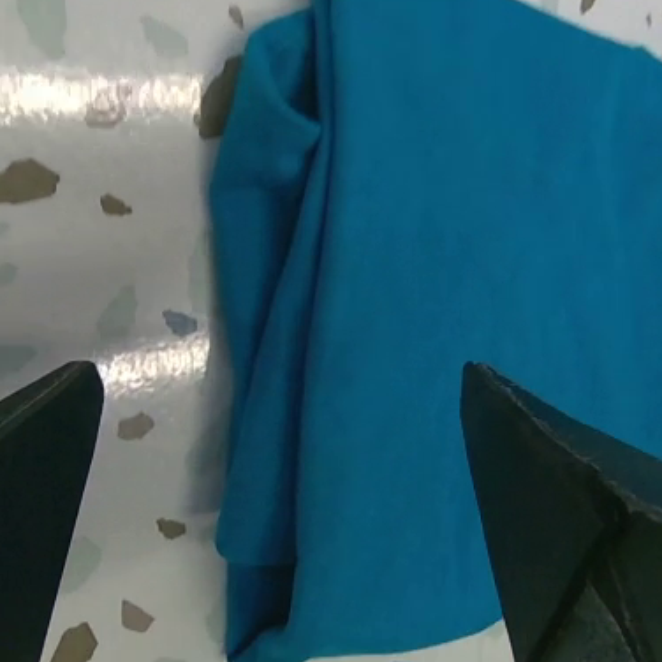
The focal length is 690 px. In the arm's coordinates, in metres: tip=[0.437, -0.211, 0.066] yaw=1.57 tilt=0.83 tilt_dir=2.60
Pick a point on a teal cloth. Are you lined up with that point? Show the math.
Teal cloth: at (458, 176)
Where the gripper would land if lowered straight down: (188, 319)
Error right in the picture ≈ 0.085 m
Error up in the picture ≈ 0.040 m
Picture right, in the arm's axes = (cos(yaw), sin(yaw)) = (cos(1.57), sin(1.57)) = (0.001, 1.000)
Picture up, in the arm's axes = (-sin(yaw), cos(yaw)) = (-1.000, 0.001)
Move = error right · picture right + error up · picture up = 0.085 · (0.001, 1.000) + 0.040 · (-1.000, 0.001) = (-0.040, 0.085) m
Target = tip + move = (0.437, -0.211) + (-0.040, 0.085) = (0.397, -0.126) m
Distance to move = √((-0.040)² + 0.085²) = 0.094 m
Lined up (within 0.02 m)? 0.094 ≥ 0.02, so no
